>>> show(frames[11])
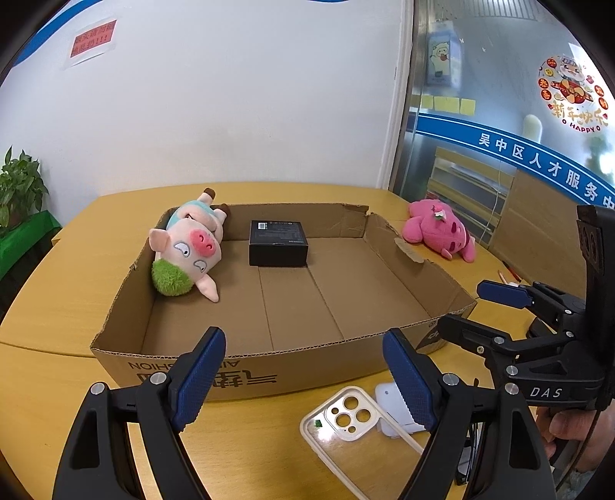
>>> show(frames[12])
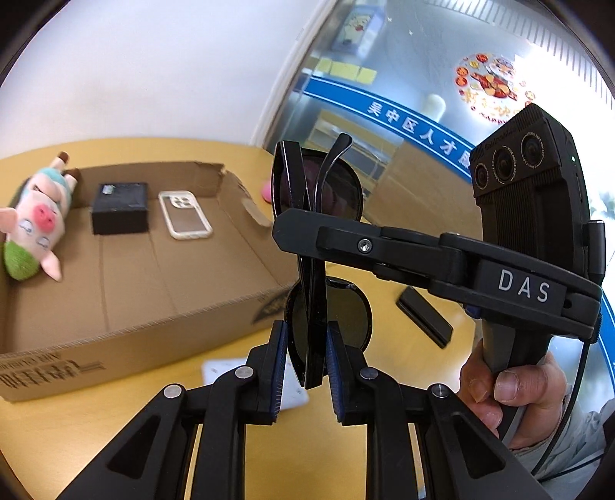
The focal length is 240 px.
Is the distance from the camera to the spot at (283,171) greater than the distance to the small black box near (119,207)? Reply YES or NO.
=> NO
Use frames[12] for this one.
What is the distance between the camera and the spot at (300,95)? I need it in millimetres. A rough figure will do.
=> 907 mm
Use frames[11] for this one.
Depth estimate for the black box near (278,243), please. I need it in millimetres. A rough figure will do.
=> 386 mm
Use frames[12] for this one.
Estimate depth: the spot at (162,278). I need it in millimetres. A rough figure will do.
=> 274 mm
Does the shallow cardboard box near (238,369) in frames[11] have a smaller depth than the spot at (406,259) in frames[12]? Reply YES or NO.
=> NO
